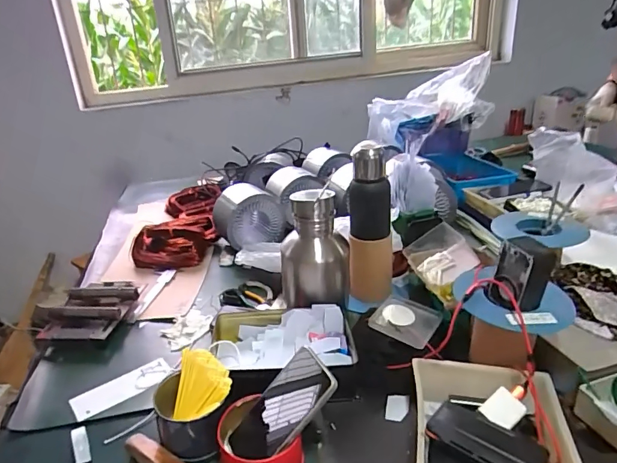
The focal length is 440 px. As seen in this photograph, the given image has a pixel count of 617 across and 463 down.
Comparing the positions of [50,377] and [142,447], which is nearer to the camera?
[142,447]

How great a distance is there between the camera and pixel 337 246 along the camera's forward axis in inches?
30.78

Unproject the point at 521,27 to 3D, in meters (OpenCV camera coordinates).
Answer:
(1.066, -1.025, 2.331)

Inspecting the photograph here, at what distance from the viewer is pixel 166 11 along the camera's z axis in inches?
81.17

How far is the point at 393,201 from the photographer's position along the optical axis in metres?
1.021

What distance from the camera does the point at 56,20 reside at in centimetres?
188.2

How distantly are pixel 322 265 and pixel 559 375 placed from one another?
396 mm

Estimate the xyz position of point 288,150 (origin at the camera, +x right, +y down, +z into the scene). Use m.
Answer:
(-0.067, -0.262, 1.437)

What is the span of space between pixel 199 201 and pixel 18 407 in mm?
857

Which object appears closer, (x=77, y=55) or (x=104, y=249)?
(x=104, y=249)

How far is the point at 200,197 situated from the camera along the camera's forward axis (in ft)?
4.698

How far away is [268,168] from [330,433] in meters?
0.888

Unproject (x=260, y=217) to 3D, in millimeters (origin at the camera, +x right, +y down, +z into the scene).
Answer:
(-119, -33, 1090)

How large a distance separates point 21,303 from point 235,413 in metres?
1.948

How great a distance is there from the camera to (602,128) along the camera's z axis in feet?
7.267

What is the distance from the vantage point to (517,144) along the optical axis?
186.8cm

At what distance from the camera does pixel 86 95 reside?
80.03 inches

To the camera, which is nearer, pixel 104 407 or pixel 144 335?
pixel 104 407

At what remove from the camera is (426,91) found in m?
1.641

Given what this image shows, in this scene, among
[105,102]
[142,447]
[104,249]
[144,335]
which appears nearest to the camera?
[142,447]

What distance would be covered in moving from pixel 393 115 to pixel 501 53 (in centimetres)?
113.1

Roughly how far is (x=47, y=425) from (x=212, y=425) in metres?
0.267

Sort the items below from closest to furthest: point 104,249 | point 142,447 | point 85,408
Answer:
point 142,447
point 85,408
point 104,249
